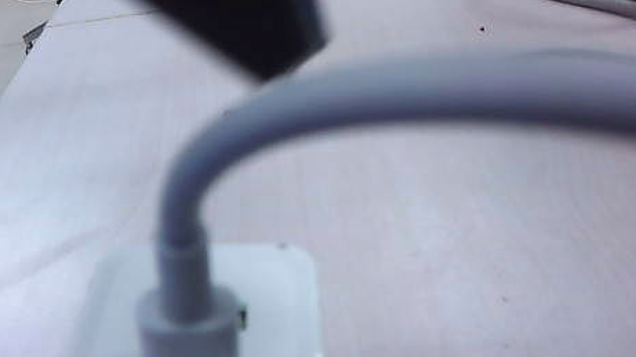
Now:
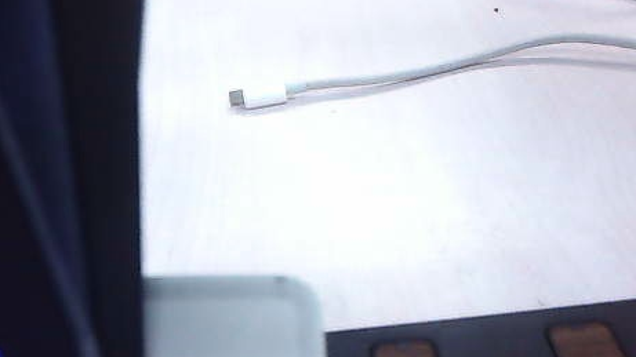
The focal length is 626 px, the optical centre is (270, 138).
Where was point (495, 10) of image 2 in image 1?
[481, 29]
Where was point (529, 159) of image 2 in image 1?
[502, 167]
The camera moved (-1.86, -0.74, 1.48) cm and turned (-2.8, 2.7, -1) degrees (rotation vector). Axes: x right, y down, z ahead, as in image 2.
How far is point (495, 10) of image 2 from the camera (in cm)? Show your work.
In image 1: (481, 29)
Lens distortion: small
With the camera's turn undone = (481, 29) rotated by (2.8, -2.7, 1) degrees = (453, 2)
Disparity in x = 453 - 495 = -42 px
Pixels from centre = 453 - 270 = 183 px
Depth = (focal length · move right - pixels from centre · move ahead) / disparity = (626 · (-1.86) - 183 · 1.48) / (-42) = (-1164.36 - 270.84) / (-42) = -1435.2 / (-42) = 34.2 cm
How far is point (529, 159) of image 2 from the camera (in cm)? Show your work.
In image 1: (502, 167)
Lens distortion: small
With the camera's turn undone = (502, 167) rotated by (2.8, -2.7, 1) degrees = (468, 140)
Disparity in x = 468 - 529 = -61 px
Pixels from centre = 468 - 270 = 198 px
Depth = (focal length · move right - pixels from centre · move ahead) / disparity = (626 · (-1.86) - 198 · 1.48) / (-61) = (-1164.36 - 293.04) / (-61) = -1457.4 / (-61) = 23.9 cm
